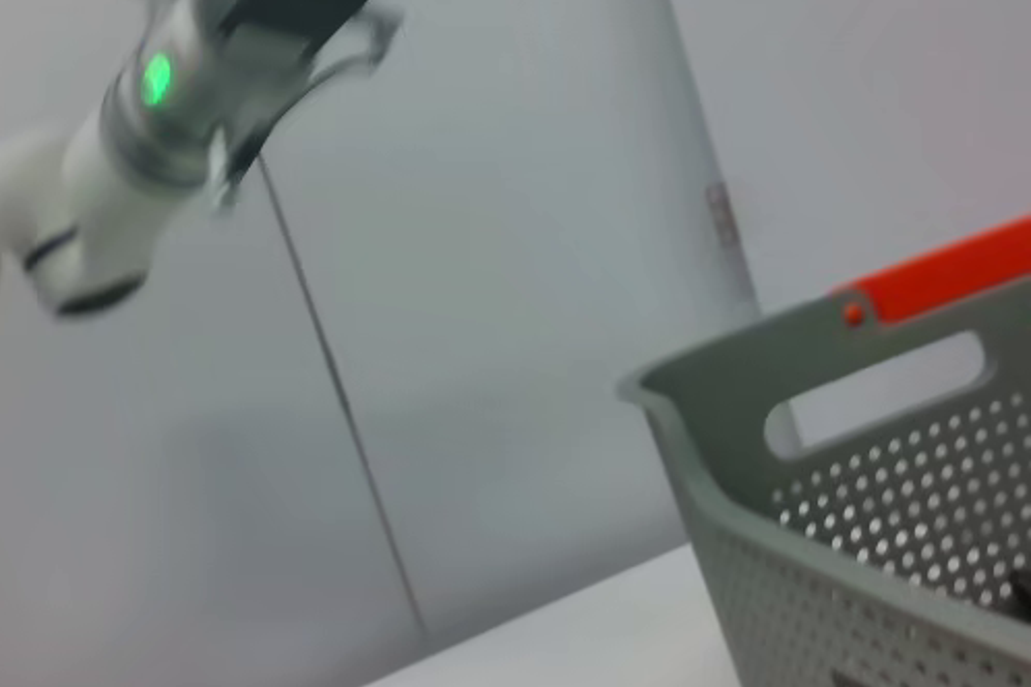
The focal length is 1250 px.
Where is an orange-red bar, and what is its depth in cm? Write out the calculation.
Position in the image: (949, 274)
Edges: (939, 249), (958, 300)
Span in the image = √((958 − 939)² + (300 − 249)²) = 54 px
True span ≈ 2.5 cm
Depth = focal length × true span ÷ span in the image = 1250 × 2.5 ÷ 54 = 57.9 cm
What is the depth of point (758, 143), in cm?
84.0
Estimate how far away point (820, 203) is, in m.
0.83
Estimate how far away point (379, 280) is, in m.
0.84
